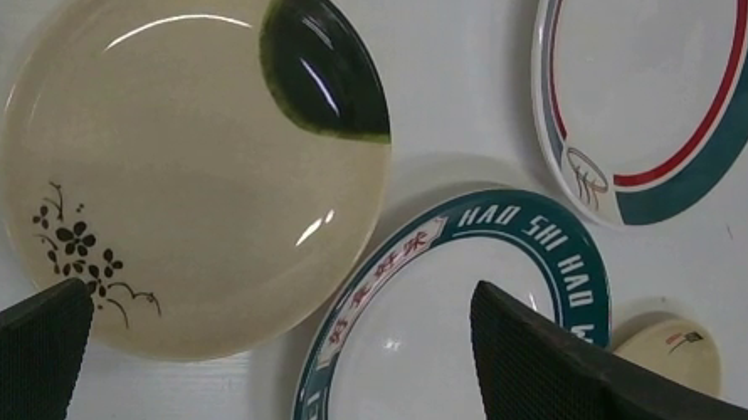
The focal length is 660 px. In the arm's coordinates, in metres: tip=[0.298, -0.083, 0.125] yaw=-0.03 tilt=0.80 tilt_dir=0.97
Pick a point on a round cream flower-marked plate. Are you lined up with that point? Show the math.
Round cream flower-marked plate: at (195, 145)
Going straight down, the gripper lands at: (143, 201)
Gap right in the image ≈ 0.020 m
Gap up in the image ≈ 0.021 m
Image right, in the arm's axes = (cos(yaw), sin(yaw)) = (cos(-0.03), sin(-0.03)) = (1.000, -0.030)
Image up, in the arm's axes = (-sin(yaw), cos(yaw)) = (0.030, 1.000)
Move = gap right × image right + gap up × image up = 0.020 × (1.000, -0.030) + 0.021 × (0.030, 1.000) = (0.021, 0.020) m
New position = tip + move = (0.298, -0.083) + (0.021, 0.020) = (0.319, -0.063) m
Distance to move = √(0.021² + 0.020²) = 0.029 m
Lined up (within 0.02 m)? 0.029 ≥ 0.02, so no
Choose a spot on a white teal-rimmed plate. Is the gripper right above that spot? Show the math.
White teal-rimmed plate: at (666, 0)
Going straight down, the gripper lands at: (143, 201)
Gap right in the image ≈ 0.282 m
Gap up in the image ≈ 0.083 m
Image right, in the arm's axes = (cos(yaw), sin(yaw)) = (cos(-0.03), sin(-0.03)) = (1.000, -0.030)
Image up, in the arm's axes = (-sin(yaw), cos(yaw)) = (0.030, 1.000)
Move = gap right × image right + gap up × image up = 0.282 × (1.000, -0.030) + 0.083 × (0.030, 1.000) = (0.284, 0.075) m
New position = tip + move = (0.298, -0.083) + (0.284, 0.075) = (0.582, -0.008) m
Distance to move = √(0.284² + 0.075²) = 0.294 m
Lined up (within 0.02 m)? 0.294 ≥ 0.02, so no
